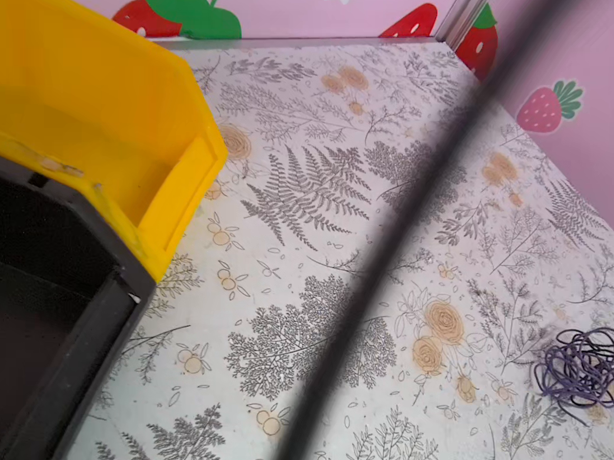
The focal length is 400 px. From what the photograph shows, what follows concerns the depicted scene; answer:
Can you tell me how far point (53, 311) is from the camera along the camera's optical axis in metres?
0.22

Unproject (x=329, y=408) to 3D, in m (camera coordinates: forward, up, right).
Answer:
(0.250, -0.112, 0.014)

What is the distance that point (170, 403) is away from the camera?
8.64 inches

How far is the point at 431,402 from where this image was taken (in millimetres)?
284

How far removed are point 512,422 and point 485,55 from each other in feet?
1.94

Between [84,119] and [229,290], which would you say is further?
[84,119]

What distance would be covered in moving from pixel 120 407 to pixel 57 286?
3.07 inches

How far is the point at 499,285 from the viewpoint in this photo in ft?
1.28

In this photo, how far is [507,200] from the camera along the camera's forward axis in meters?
0.48

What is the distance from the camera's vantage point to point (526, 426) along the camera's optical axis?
11.93 inches

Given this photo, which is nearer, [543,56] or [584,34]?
[584,34]

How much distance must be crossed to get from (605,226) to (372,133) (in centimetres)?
36.4

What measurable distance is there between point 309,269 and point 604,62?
544 mm

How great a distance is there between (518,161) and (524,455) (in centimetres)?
38.0

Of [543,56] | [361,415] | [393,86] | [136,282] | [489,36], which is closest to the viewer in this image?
[136,282]

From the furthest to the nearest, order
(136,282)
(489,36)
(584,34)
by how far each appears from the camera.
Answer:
1. (489,36)
2. (584,34)
3. (136,282)

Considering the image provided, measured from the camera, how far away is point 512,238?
0.45 metres

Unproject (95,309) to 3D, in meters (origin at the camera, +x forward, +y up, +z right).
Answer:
(0.192, -0.038, -0.104)

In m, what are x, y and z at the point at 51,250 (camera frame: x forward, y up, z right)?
(0.210, -0.011, -0.135)

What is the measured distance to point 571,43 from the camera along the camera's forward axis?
1.982ft

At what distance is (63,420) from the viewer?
168mm

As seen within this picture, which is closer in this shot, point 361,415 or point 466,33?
point 361,415

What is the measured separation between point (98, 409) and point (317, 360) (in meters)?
0.14
